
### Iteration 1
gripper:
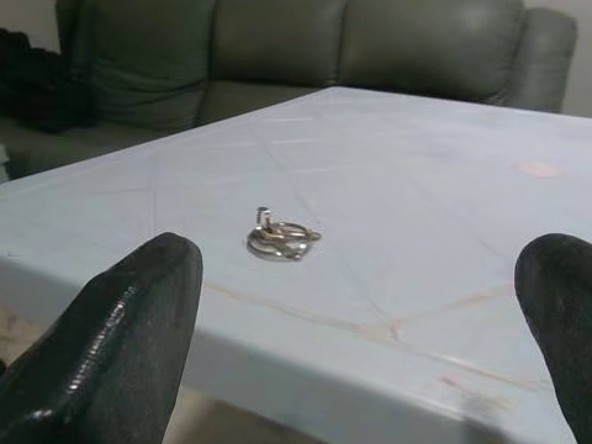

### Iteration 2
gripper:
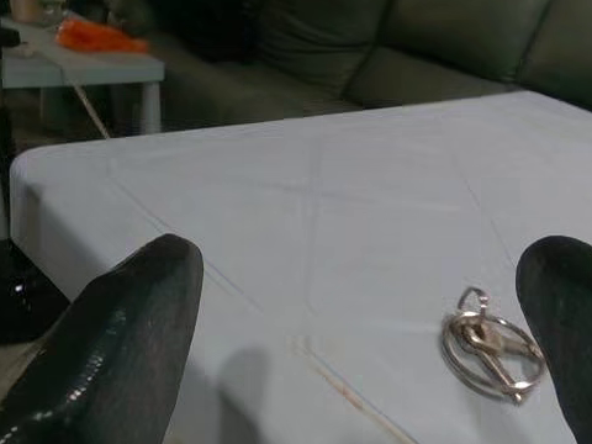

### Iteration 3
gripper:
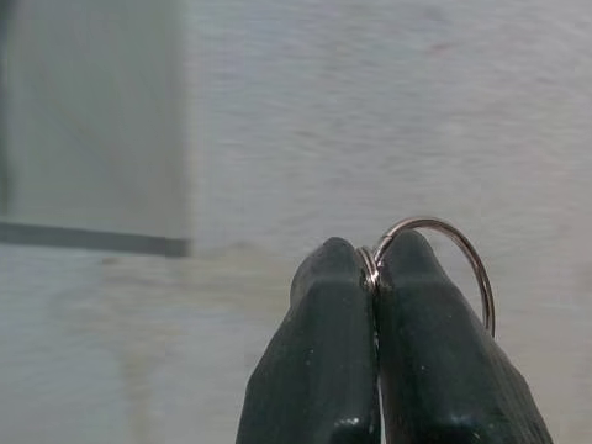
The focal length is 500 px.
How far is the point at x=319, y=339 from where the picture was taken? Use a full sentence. The point at x=319, y=339 has a depth from the camera of 6.5 centimeters.
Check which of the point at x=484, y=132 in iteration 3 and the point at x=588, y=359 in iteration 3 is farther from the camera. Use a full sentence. For the point at x=484, y=132 in iteration 3 versus the point at x=588, y=359 in iteration 3, the deeper object is the point at x=588, y=359 in iteration 3.
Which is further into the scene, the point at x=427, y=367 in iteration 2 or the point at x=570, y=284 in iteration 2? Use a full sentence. Depth comparison of the point at x=427, y=367 in iteration 2 and the point at x=570, y=284 in iteration 2: the farther is the point at x=427, y=367 in iteration 2.
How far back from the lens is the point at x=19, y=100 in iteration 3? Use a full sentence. The point at x=19, y=100 in iteration 3 lies at roughly 18.1 centimeters from the camera.
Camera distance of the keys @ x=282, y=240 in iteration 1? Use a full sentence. Relative to the camera, the keys @ x=282, y=240 in iteration 1 sits at a depth of 32.2 centimeters.
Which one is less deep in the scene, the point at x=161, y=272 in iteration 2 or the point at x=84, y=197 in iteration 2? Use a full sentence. Between the point at x=161, y=272 in iteration 2 and the point at x=84, y=197 in iteration 2, the one closer to the camera is the point at x=161, y=272 in iteration 2.
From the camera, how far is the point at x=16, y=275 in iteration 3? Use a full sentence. The camera sees the point at x=16, y=275 in iteration 3 at a depth of 21.6 centimeters.
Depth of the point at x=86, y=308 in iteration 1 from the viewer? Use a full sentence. The distance between the lens and the point at x=86, y=308 in iteration 1 is 6.9 centimeters.
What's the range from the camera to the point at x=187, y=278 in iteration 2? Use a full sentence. From the lens, the point at x=187, y=278 in iteration 2 is about 9.4 centimeters away.
